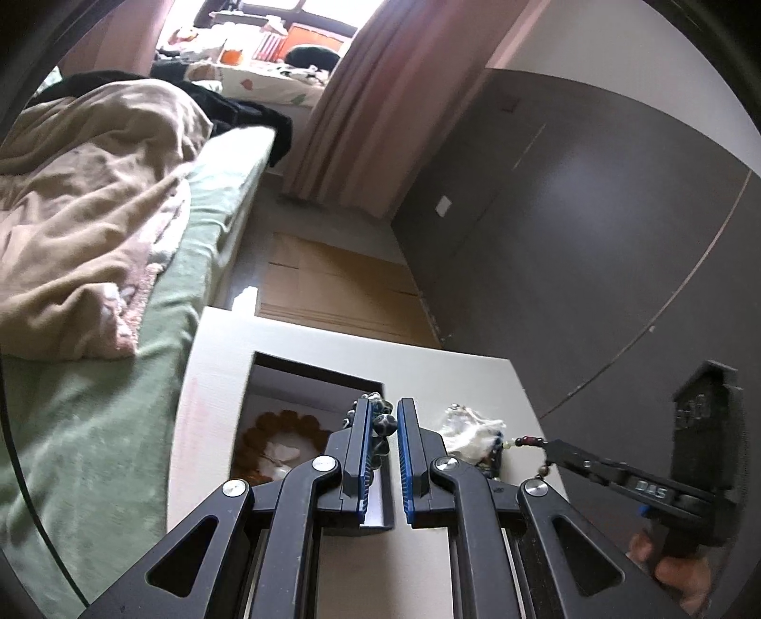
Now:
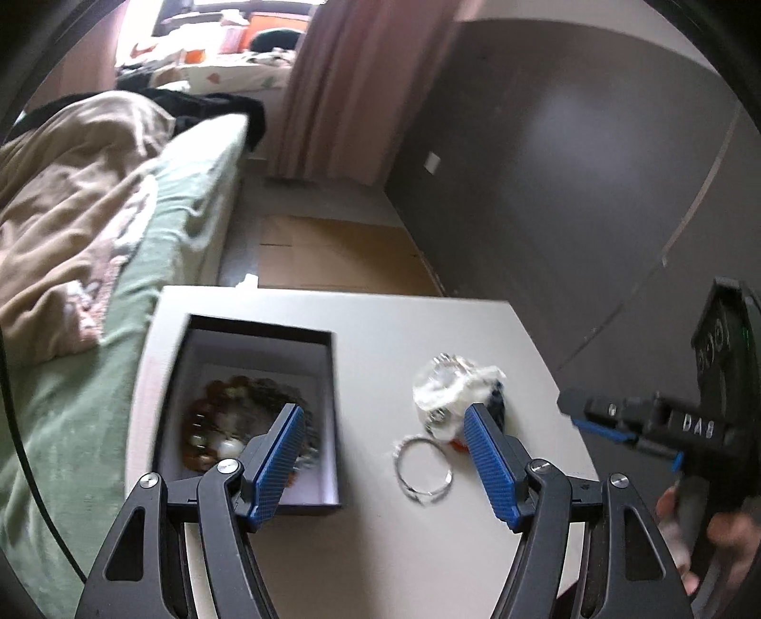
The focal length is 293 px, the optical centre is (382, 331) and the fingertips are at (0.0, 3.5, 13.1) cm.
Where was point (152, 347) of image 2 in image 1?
[194, 368]
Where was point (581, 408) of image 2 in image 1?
[562, 458]
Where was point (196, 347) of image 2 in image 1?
[251, 380]
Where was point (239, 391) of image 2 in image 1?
[288, 424]
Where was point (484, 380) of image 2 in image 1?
[489, 429]
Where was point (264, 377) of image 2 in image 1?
[309, 413]
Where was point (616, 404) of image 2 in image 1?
[591, 460]
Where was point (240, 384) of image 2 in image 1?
[289, 418]
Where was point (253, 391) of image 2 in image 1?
[300, 425]
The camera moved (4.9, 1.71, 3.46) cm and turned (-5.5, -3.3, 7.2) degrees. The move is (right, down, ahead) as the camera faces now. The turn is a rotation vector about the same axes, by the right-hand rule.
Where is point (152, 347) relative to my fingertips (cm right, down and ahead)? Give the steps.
Match in image 1: (194, 368)
Lens distortion: too large to triangulate
Estimated depth ≈ 19.2 cm
Right of the camera ≈ -19.5 cm
Down from the camera ≈ 1.4 cm
From the fingertips = (right, down, depth) - fingertips = (-19.5, 1.4, 19.2) - (0.0, 3.5, 13.1) = (-19.5, -2.1, 6.1) cm
Between the fingers? no
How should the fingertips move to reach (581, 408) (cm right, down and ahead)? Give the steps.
Match in image 1: (562, 458)
Lens distortion: too large to triangulate
Estimated depth ≈ 13.8 cm
Right of the camera ≈ 11.6 cm
Down from the camera ≈ 4.5 cm
From the fingertips = (right, down, depth) - fingertips = (11.6, 4.5, 13.8) - (0.0, 3.5, 13.1) = (11.6, 1.0, 0.7) cm
Between the fingers? no
